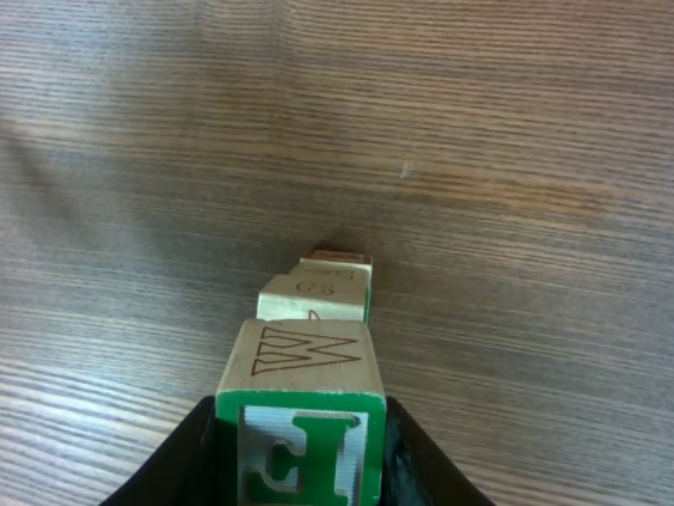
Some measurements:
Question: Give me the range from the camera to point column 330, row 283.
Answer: It's roughly 153 millimeters from the lens.

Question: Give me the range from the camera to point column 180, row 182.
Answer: It's roughly 218 millimeters from the lens.

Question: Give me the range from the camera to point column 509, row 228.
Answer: It's roughly 210 millimeters from the lens.

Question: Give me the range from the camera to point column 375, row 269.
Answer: It's roughly 217 millimeters from the lens.

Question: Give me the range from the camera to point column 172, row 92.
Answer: It's roughly 212 millimeters from the lens.

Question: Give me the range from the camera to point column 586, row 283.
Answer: It's roughly 211 millimeters from the lens.

